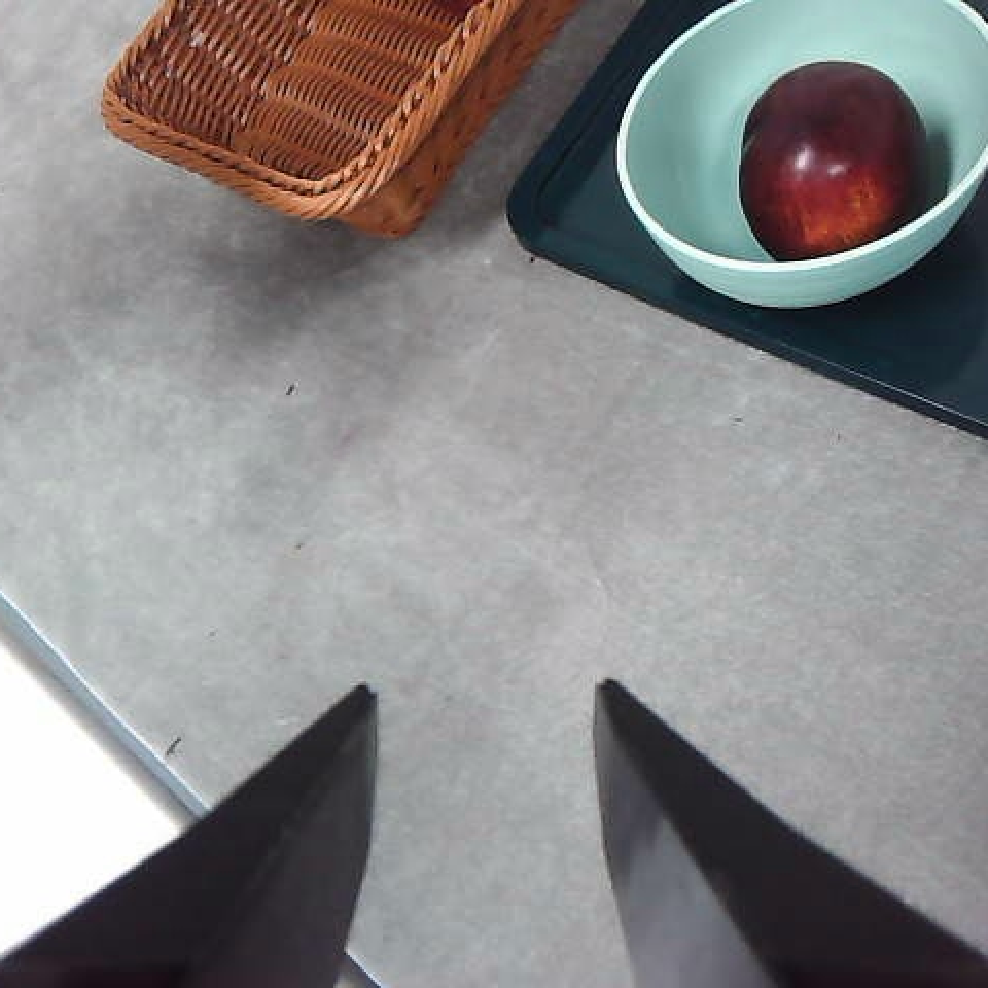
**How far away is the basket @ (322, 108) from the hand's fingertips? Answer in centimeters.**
Roughly 41.9cm.

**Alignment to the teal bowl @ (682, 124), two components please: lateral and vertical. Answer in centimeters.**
Roughly 7.2cm to the right and 7.4cm up.

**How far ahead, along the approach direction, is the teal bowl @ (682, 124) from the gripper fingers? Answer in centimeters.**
25.5cm.

